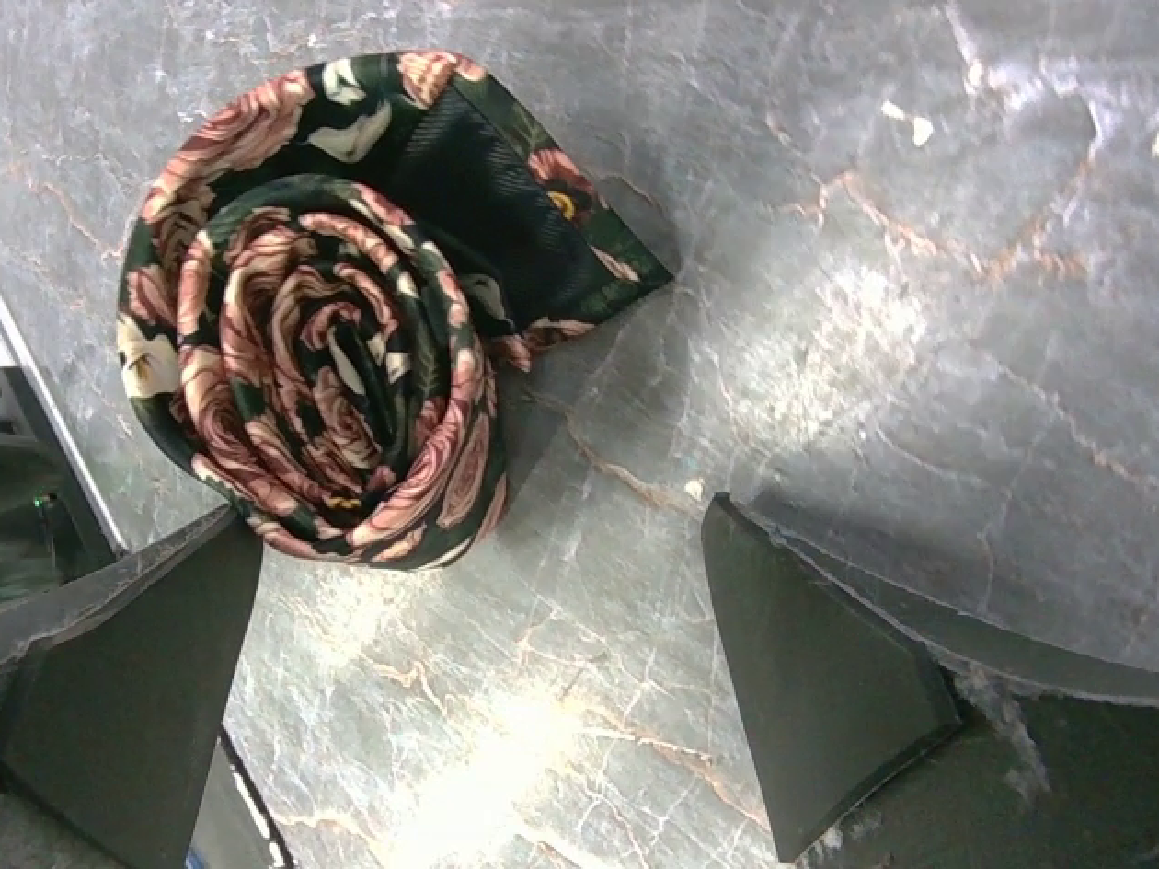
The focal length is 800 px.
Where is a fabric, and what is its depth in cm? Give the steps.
Location: (379, 243)
Edge pixels: (210, 483), (528, 116)
Apparent size = √((528 - 210)² + (483 - 116)²) = 486 px
True size ≈ 8.7 cm
Distance = focal length · true size / apparent size = 800 · 8.7 / 486 = 14.3 cm
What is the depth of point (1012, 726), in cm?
6.2
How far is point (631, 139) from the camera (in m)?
0.165
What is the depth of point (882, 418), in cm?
13.6
